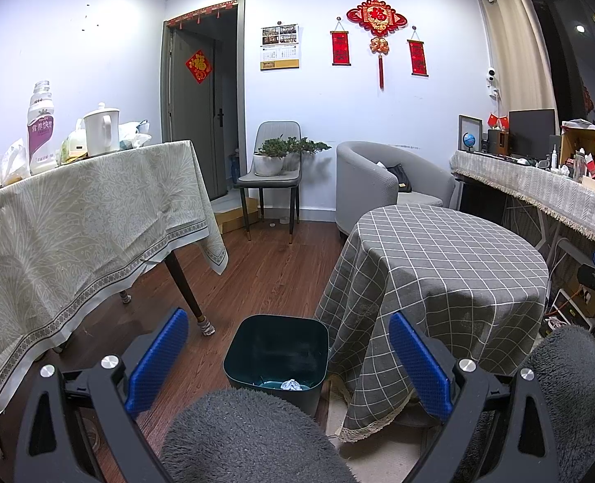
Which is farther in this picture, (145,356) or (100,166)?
(100,166)

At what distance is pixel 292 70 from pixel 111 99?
4.757ft

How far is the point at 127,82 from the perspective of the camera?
1415mm

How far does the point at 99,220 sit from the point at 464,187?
203.1 cm

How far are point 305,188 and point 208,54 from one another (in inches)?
78.94

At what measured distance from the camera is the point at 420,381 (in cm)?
8.1

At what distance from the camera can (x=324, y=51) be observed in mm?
1551

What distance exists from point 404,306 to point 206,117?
112.23 inches

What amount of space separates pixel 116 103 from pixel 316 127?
64.34 inches

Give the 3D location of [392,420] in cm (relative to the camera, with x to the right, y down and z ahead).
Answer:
(20.4, 37.5, 40.6)

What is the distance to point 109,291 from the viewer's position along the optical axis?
410mm

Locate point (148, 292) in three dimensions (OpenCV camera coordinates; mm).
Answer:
(-782, 273, 1142)

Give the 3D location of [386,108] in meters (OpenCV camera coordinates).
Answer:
(0.700, -1.025, 1.668)

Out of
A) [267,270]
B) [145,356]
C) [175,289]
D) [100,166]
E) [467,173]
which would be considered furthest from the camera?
[467,173]

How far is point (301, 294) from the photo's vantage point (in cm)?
119.1

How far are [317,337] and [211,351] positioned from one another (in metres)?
0.458

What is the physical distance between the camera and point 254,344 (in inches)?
25.66

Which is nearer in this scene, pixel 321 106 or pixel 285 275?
pixel 285 275

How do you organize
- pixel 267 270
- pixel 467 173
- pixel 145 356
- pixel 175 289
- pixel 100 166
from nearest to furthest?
pixel 145 356 → pixel 100 166 → pixel 175 289 → pixel 267 270 → pixel 467 173

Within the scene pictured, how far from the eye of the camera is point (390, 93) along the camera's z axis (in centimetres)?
161.3

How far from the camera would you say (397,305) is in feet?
1.227

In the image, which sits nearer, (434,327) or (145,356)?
(145,356)

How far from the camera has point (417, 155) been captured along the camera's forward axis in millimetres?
1769
